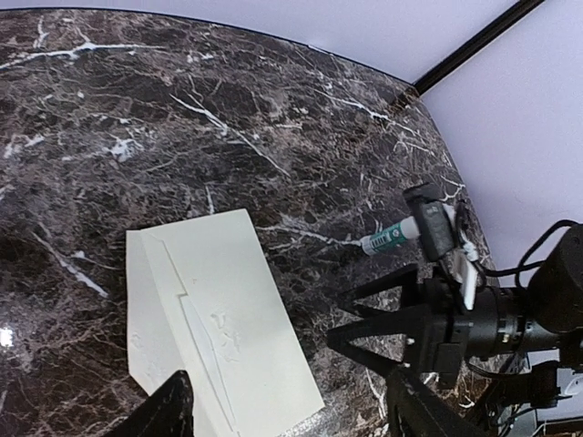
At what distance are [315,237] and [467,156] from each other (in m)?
0.605

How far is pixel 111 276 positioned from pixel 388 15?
64.7cm

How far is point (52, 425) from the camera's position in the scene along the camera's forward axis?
15.5 cm

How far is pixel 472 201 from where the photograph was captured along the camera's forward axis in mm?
716

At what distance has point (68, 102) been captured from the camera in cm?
25.5

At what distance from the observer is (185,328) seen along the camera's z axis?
24.4 cm

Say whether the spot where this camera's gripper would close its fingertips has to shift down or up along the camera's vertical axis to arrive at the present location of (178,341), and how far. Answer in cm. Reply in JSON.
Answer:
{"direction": "down", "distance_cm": 4.7}

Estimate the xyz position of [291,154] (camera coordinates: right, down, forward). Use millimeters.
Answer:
(9, -82, 385)

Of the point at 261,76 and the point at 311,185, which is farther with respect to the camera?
the point at 261,76

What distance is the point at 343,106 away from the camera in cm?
49.6

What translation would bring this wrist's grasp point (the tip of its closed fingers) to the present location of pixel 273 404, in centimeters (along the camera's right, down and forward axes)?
(-1.2, 11.5, 16.0)

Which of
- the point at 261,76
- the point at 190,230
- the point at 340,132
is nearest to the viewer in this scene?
the point at 190,230

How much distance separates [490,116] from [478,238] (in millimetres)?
316

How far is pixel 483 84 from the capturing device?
644mm

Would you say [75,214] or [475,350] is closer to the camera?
[475,350]

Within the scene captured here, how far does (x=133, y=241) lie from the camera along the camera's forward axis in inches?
9.71

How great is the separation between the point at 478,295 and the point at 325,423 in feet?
0.641

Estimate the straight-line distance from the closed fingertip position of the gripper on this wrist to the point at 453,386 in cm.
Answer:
16.0

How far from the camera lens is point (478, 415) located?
1.293 ft

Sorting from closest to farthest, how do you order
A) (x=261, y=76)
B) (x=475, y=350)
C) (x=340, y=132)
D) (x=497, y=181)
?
(x=475, y=350) < (x=261, y=76) < (x=340, y=132) < (x=497, y=181)

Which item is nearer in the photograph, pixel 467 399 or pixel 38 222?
pixel 38 222

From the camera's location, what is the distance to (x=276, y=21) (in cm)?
48.3

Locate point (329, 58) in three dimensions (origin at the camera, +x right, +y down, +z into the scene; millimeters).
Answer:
(87, -309, 543)

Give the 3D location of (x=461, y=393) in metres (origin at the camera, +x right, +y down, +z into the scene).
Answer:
(0.285, 0.279, 0.393)

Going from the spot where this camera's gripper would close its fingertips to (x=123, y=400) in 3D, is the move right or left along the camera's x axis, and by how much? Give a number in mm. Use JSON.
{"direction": "left", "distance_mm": 128}

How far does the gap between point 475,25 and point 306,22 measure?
18.14 inches

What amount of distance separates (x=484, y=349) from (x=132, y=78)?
0.432 metres
